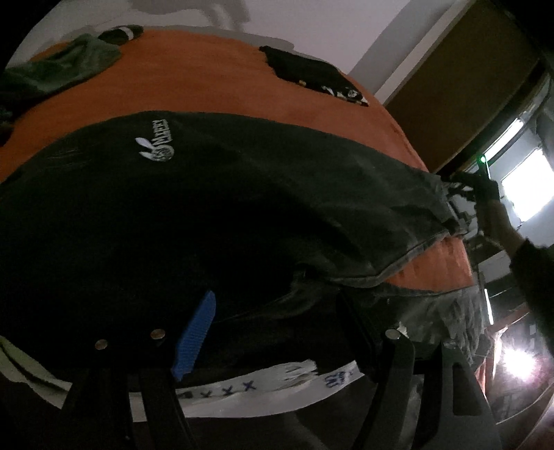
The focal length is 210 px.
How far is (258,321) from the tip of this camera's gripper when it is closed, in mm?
58

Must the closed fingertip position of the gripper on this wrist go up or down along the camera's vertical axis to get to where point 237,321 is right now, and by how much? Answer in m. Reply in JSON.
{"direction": "down", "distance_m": 0.036}

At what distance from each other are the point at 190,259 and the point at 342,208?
19.2cm

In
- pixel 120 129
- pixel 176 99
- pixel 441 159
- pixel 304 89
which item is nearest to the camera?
pixel 120 129

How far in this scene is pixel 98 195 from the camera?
136 millimetres

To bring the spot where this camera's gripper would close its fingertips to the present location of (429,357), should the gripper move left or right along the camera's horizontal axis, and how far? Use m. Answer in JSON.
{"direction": "right", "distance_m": 0.061}

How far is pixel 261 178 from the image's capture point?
205mm

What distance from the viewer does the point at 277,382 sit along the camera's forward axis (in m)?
0.15

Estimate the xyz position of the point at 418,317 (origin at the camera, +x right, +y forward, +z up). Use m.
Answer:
(0.223, 0.261, -0.129)

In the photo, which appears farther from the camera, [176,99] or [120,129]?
[176,99]

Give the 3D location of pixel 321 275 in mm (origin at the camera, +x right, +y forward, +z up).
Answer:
(42, 194, -38)

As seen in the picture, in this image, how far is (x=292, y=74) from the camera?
0.44 meters

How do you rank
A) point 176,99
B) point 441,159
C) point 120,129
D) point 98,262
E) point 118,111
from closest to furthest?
point 98,262, point 120,129, point 118,111, point 176,99, point 441,159

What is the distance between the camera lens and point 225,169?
0.19m

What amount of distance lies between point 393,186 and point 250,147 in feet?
0.95

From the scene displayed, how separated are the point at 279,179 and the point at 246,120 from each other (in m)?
0.10

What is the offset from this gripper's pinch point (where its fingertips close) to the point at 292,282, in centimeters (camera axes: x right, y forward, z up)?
(1.5, 5.4, -0.7)

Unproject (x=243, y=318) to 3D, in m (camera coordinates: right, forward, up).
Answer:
(-0.026, 0.167, -0.069)

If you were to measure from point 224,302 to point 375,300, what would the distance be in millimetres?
181

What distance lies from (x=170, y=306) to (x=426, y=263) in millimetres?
425

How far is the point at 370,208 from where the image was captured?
0.971ft

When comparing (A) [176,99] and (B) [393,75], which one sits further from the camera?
(B) [393,75]

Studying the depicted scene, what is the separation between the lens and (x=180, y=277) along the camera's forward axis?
152 mm

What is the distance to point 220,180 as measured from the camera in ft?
0.61

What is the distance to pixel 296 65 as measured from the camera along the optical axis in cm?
46.4

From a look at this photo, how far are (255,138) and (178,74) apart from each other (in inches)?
9.76

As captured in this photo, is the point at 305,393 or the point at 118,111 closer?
the point at 305,393
